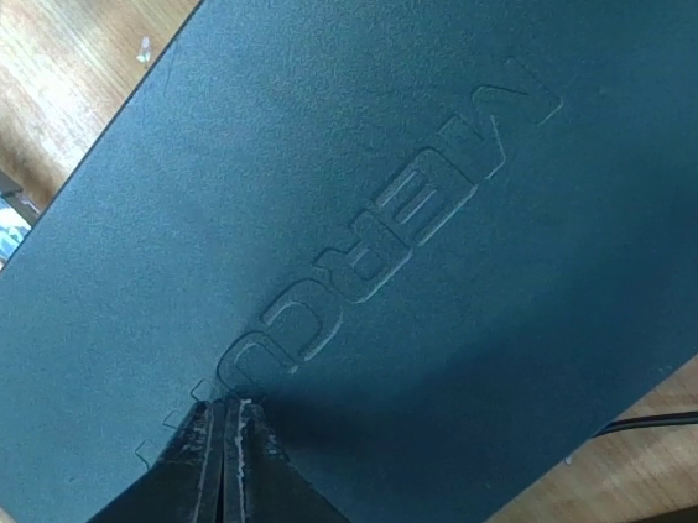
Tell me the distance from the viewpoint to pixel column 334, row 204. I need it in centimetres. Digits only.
14.0
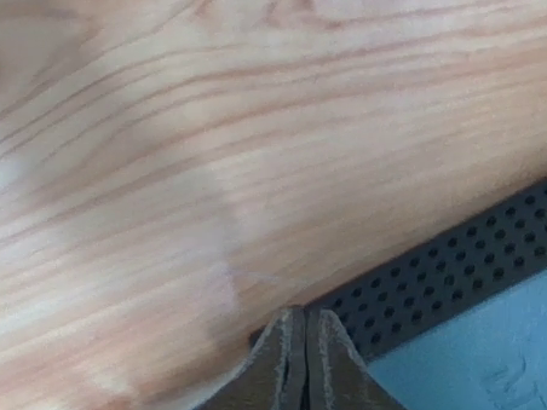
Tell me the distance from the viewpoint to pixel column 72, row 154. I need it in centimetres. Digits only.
15.2
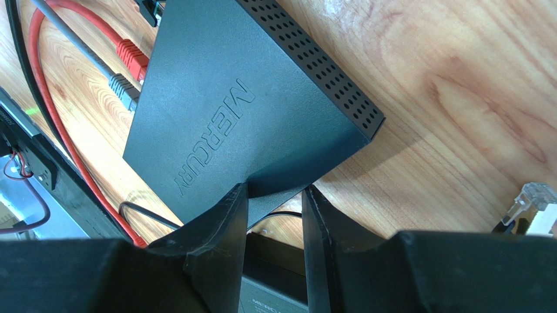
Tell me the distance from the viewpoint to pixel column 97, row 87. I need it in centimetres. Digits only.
23.1
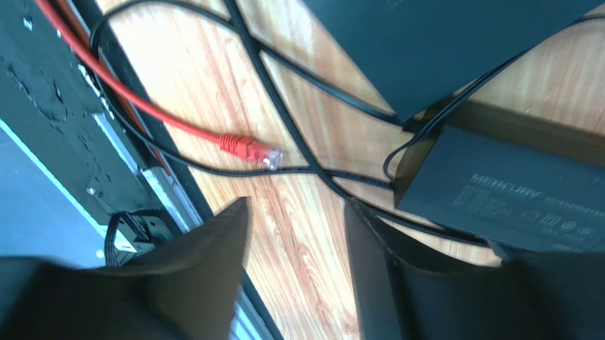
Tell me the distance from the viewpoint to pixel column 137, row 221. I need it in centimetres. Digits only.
30.6
